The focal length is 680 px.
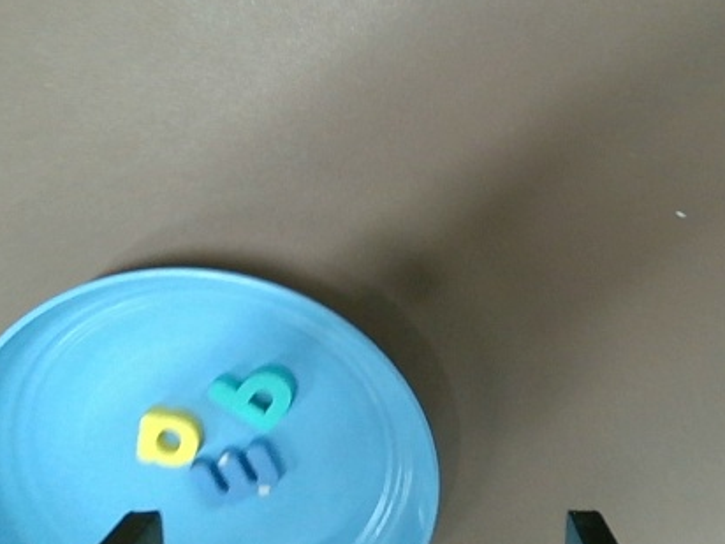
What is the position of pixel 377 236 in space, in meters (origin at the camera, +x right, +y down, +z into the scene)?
(0.006, -0.014, 0.275)

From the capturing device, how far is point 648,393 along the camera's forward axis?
0.296 m

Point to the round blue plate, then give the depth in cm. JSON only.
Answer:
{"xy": [36, 365], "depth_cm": 27.8}

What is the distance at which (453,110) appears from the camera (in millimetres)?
259

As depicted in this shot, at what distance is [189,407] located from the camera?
0.965ft

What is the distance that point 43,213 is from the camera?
27.5 centimetres

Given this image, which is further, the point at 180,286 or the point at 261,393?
the point at 261,393

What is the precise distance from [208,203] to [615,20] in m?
0.170

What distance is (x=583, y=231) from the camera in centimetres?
27.3

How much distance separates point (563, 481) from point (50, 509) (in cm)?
22.9

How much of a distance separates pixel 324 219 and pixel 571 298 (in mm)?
108

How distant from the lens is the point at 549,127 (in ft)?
0.853

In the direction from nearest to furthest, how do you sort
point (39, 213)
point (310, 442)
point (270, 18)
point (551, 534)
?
1. point (270, 18)
2. point (39, 213)
3. point (310, 442)
4. point (551, 534)

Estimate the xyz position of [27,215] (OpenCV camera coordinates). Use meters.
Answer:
(-0.131, -0.022, 0.275)

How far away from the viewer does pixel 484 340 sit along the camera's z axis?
289mm

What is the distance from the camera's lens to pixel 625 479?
31.0 cm

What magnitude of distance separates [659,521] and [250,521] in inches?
7.59

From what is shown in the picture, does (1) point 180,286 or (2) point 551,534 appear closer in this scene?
(1) point 180,286
